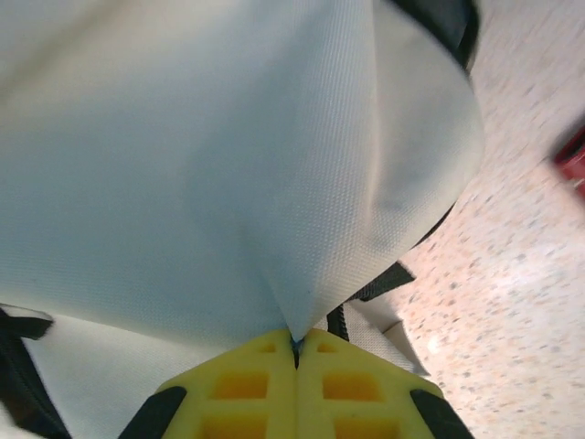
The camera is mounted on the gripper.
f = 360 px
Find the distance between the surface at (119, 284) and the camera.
0.121 metres
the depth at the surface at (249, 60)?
0.146 metres
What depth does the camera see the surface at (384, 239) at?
0.107 metres
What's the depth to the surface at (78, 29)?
0.146 metres
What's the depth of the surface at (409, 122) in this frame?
0.146 metres
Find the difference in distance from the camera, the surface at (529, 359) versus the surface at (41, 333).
0.071 metres
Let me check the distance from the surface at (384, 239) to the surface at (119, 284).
0.089 metres
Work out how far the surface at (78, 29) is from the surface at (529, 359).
0.308 metres
